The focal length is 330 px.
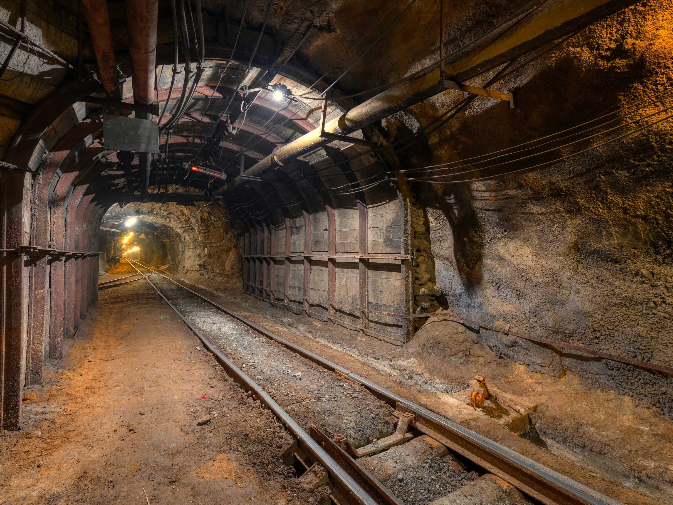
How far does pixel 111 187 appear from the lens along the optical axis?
1152 centimetres

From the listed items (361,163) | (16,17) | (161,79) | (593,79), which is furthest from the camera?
(361,163)

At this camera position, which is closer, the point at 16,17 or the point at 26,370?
the point at 16,17

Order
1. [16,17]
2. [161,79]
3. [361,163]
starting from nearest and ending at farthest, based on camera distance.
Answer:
[16,17], [161,79], [361,163]

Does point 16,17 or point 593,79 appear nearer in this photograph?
point 16,17

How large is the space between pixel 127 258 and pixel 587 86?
5785 centimetres

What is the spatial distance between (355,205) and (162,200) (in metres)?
10.3

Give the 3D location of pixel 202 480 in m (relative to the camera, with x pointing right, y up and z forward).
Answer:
(-1.37, -2.27, 3.23)

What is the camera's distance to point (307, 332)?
9562mm

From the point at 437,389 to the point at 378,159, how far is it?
186 inches

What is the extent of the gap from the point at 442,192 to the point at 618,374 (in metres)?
4.08

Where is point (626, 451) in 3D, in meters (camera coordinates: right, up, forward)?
(3.43, -2.37, 4.26)

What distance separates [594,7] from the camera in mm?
3400

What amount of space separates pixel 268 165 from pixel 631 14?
23.7 ft

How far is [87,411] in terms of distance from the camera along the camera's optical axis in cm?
455

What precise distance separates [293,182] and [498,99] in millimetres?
6711

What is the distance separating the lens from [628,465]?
161 inches

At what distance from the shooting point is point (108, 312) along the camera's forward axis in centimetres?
1198

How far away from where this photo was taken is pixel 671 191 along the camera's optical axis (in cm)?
426

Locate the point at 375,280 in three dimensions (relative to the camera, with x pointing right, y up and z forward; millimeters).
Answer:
(943, -693, 8559)

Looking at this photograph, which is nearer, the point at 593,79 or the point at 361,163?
the point at 593,79

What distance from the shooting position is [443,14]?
17.8 ft

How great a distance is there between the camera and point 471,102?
5778 millimetres
